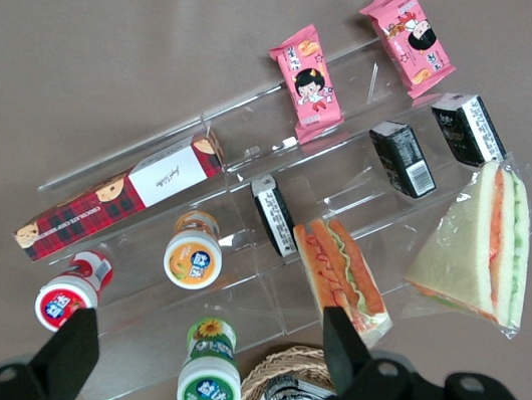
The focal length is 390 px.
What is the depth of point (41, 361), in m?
0.106
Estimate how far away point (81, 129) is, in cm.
50.3
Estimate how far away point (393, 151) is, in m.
0.377
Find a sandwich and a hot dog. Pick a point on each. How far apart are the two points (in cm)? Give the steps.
Sandwich: pixel (475, 248), depth: about 31.6 cm
Hot dog: pixel (344, 272), depth: about 32.3 cm
Difference in the image plane: about 10.8 cm
Depth difference = 32.3 - 31.6 = 0.7 cm
Total distance = sqrt(difference in the image plane^2 + depth difference^2) = sqrt(10.8^2 + 0.7^2) = 10.8 cm
